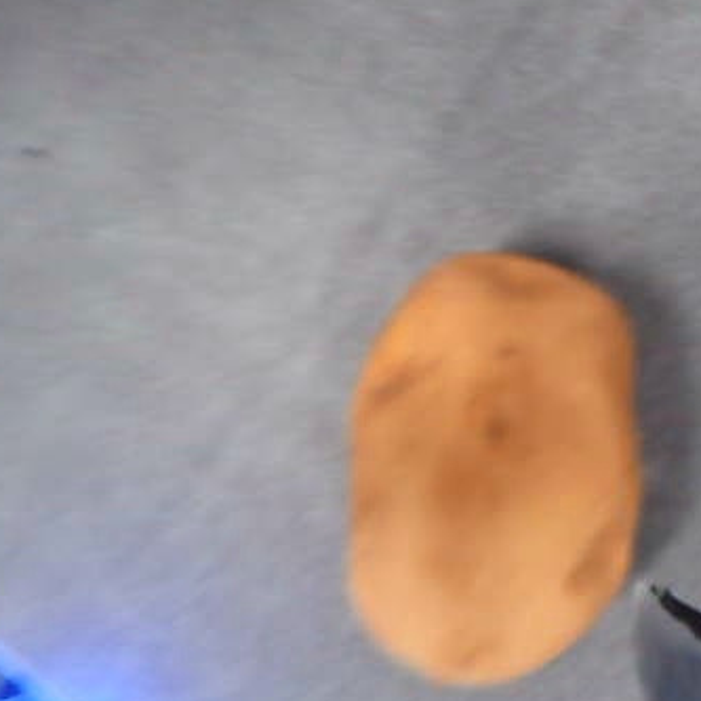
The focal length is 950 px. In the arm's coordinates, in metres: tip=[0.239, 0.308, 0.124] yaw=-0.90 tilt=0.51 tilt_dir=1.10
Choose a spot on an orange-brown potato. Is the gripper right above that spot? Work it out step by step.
Orange-brown potato: pixel (497, 466)
Where the gripper would land: (390, 575)
Offset right in the picture ≈ 0.022 m
Offset up in the picture ≈ 0.022 m
Picture right, in the arm's axes = (cos(yaw), sin(yaw)) = (cos(-0.90), sin(-0.90)) = (0.622, -0.783)
Picture up, in the arm's axes = (-sin(yaw), cos(yaw)) = (0.783, 0.622)
Move = offset right × picture right + offset up × picture up = 0.022 × (0.622, -0.783) + 0.022 × (0.783, 0.622) = (0.031, -0.004) m
Goal = tip + move = (0.239, 0.308) + (0.031, -0.004) = (0.270, 0.304) m
Distance to move = √(0.031² + (-0.004)²) = 0.031 m
Lined up (within 0.02 m)? 0.031 ≥ 0.02, so no
